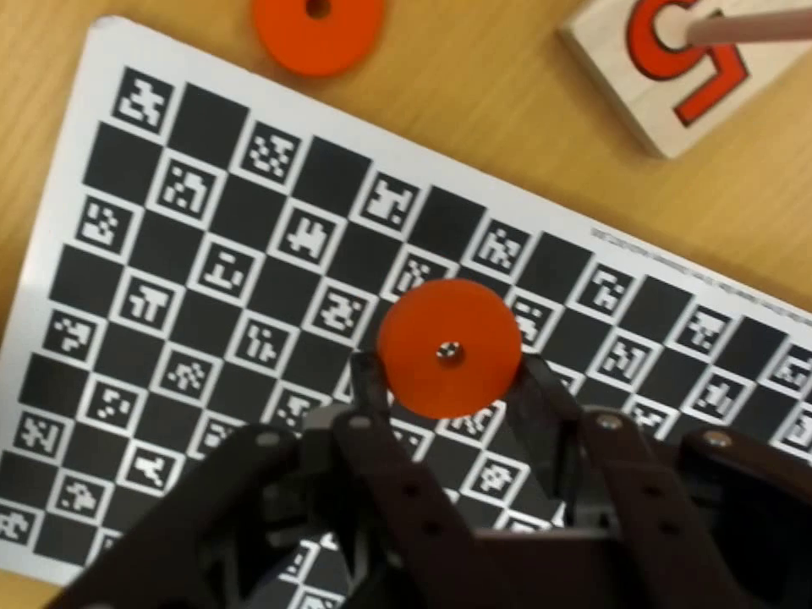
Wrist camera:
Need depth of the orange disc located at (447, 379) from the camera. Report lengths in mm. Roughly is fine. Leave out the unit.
158
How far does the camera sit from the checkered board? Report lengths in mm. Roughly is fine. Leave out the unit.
195
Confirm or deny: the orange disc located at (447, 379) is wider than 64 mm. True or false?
False
